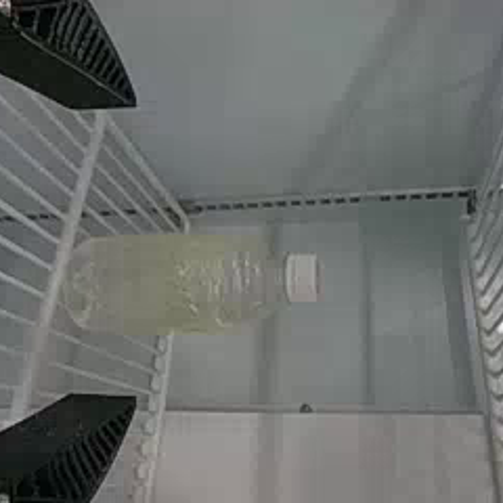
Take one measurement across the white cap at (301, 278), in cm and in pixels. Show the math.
True span ≈ 2.7 cm
Opposite edges: (301, 254), (301, 300)
Apparent span = 300 - 254 = 46 px
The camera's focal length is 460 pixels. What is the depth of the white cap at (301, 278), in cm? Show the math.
Distance from the camera = focal length * true span / apparent span = 460 * 2.7 / 46 = 27.0 cm
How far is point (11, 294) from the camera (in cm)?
46.6
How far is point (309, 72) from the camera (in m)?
0.29
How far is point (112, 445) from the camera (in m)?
0.15
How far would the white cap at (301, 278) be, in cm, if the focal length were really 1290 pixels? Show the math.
Distance from the camera = focal length * true span / apparent span = 1290 * 2.7 / 46 = 75.7 cm
